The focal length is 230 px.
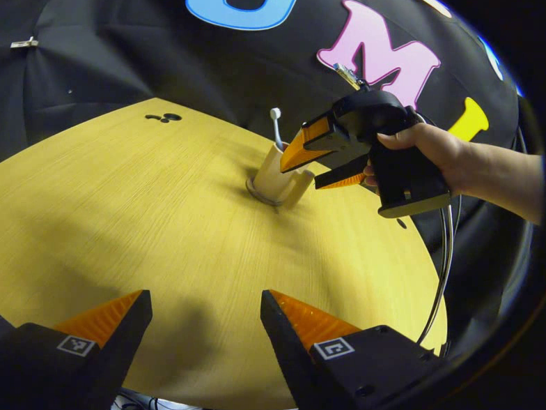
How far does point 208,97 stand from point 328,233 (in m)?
0.557

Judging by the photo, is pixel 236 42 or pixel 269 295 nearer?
pixel 269 295

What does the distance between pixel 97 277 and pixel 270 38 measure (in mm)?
683

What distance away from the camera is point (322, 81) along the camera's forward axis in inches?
21.05

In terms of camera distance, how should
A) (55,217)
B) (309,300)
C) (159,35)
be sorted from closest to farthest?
1. (55,217)
2. (309,300)
3. (159,35)

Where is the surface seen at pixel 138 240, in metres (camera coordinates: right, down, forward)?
(-0.158, 0.050, 0.228)

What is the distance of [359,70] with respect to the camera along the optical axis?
493mm

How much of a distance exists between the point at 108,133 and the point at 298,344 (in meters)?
0.499

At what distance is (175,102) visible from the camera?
60.7cm

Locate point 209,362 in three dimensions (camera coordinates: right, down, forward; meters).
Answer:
(-0.047, 0.179, 0.163)

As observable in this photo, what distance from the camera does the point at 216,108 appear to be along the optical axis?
62.8 centimetres

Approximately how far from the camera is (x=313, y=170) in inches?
26.80

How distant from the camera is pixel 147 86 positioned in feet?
1.805

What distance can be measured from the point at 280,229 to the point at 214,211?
0.393 feet

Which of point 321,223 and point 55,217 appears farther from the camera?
point 321,223

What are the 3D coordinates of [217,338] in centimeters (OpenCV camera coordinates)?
(-4.6, 15.9, 19.0)

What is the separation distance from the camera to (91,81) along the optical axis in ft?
1.353

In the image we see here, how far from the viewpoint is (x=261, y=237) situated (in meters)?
0.345

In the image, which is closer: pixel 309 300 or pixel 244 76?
pixel 309 300

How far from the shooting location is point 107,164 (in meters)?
0.286

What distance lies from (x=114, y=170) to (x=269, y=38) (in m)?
0.543

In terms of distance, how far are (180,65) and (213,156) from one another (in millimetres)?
380

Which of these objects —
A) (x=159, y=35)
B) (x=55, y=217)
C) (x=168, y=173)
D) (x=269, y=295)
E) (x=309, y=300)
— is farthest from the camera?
(x=159, y=35)
